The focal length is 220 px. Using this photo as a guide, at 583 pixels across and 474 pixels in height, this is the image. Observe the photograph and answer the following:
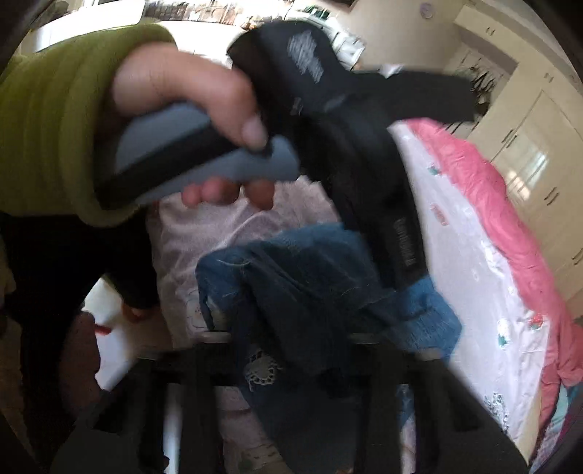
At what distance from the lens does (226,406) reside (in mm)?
115

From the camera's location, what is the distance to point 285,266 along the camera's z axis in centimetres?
16.2

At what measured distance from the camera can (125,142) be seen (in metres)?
0.07

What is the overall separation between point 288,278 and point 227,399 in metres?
0.10

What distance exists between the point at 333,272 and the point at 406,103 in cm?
13.2

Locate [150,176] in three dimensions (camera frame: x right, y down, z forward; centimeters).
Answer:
(-5.8, -2.6, 7.7)

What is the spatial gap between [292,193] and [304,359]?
160mm

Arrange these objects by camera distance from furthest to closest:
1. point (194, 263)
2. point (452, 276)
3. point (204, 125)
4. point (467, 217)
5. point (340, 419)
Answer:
point (467, 217), point (452, 276), point (194, 263), point (340, 419), point (204, 125)

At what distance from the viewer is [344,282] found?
16.7 cm

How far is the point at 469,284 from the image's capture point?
0.972ft

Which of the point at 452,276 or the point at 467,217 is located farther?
the point at 467,217

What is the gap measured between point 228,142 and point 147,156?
0.03 meters

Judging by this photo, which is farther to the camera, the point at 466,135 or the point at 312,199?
the point at 466,135

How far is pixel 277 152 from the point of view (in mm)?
87

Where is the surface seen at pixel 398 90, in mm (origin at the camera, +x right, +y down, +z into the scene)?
(35, -48, 54)

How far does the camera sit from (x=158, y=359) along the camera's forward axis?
67 millimetres

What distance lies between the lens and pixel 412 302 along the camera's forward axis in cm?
17.9
